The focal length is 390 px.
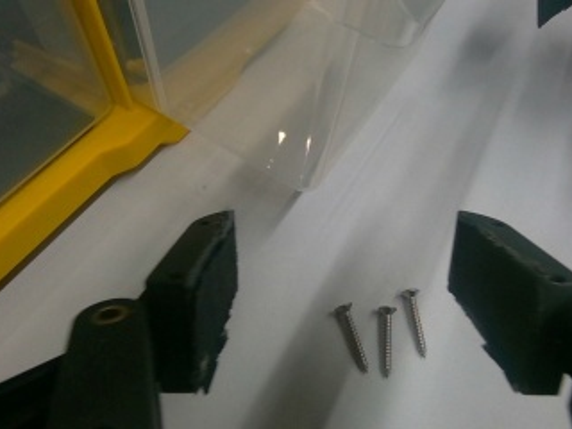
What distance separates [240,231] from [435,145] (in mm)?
111

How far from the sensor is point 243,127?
0.138 meters

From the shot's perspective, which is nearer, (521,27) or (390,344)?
(390,344)

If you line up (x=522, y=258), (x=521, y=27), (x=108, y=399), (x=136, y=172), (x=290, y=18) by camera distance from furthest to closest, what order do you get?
1. (x=521, y=27)
2. (x=136, y=172)
3. (x=290, y=18)
4. (x=522, y=258)
5. (x=108, y=399)

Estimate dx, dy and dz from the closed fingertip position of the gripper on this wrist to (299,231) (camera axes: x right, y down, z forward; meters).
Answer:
(-0.011, 0.000, 0.053)

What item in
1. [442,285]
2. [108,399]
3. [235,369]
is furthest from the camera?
[442,285]

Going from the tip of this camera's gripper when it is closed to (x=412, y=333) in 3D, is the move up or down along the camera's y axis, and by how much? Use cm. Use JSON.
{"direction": "down", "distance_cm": 3.8}

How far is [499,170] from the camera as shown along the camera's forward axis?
191 millimetres

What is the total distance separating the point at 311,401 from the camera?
0.131 m

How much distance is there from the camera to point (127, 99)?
15.6 centimetres

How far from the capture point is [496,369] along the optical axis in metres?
0.139

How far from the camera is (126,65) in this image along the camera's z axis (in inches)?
5.66

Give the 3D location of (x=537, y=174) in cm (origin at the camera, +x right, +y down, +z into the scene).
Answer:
(13.0, -2.1, 19.1)

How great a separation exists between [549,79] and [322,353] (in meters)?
0.225

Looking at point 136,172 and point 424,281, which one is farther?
point 136,172

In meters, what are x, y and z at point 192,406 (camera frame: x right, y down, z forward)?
(-0.031, 0.063, 0.129)

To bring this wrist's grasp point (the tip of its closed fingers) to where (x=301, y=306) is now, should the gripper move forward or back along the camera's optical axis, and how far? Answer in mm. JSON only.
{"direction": "forward", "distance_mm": 36}

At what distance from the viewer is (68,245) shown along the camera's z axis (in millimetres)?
157

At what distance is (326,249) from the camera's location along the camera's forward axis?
16.2 centimetres

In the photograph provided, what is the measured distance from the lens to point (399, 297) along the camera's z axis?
0.501 feet

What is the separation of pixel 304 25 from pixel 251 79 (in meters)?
0.030

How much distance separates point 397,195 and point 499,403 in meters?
0.092

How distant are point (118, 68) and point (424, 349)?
0.152 metres

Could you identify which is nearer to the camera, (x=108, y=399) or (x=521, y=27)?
(x=108, y=399)

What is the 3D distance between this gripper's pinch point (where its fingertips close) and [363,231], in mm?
58

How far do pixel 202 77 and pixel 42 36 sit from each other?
4.7cm

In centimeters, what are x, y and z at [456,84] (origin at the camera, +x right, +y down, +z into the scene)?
(10.2, -7.8, 22.5)
